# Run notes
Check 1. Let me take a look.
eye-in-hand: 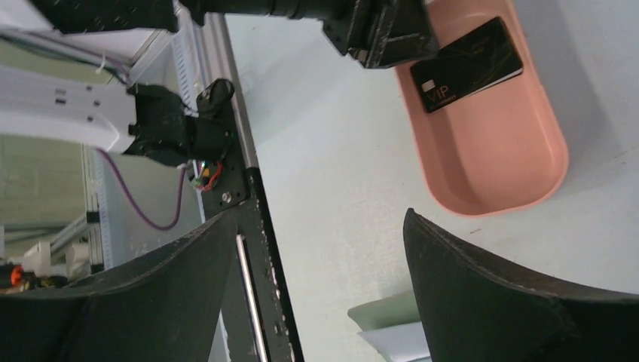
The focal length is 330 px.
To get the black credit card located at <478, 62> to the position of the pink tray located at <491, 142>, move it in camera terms 1 centimetre right, 7 centimetres down and 0 centimetres back.
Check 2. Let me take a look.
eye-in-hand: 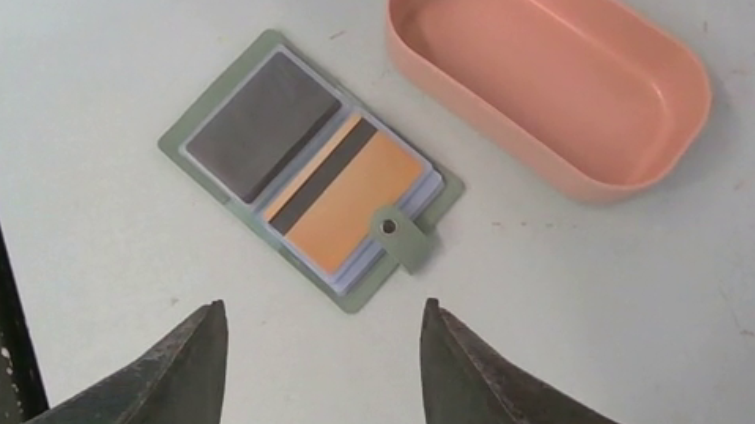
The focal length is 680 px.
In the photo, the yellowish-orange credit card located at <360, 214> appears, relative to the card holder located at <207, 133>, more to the right.
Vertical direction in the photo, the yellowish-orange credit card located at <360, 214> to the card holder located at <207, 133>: up.
